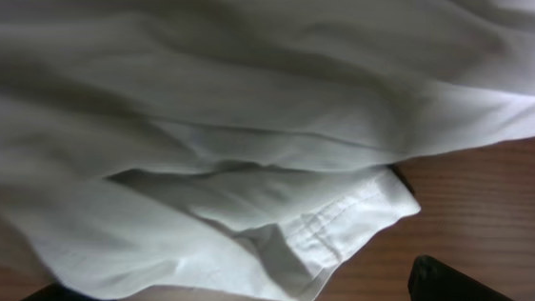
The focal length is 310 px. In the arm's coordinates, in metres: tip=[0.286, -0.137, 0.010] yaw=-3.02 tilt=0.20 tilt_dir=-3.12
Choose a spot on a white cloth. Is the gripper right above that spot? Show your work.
White cloth: pixel (181, 122)
Where the gripper would land: (244, 238)
Gap right in the picture ~ -0.017 m
Gap up in the picture ~ 0.042 m
Picture right, in the arm's axes = (cos(yaw), sin(yaw)) = (cos(-3.02), sin(-3.02)) = (-0.993, -0.121)
Picture up, in the arm's axes = (-sin(yaw), cos(yaw)) = (0.121, -0.993)
Move = gap right * picture right + gap up * picture up = -0.017 * (-0.993, -0.121) + 0.042 * (0.121, -0.993) = (0.022, -0.040) m
Goal = tip + move = (0.286, -0.137) + (0.022, -0.040) = (0.308, -0.177) m
Length of the move = sqrt(0.022**2 + (-0.040)**2) = 0.046 m
Lined up (within 0.02 m)? 0.046 >= 0.02, so no
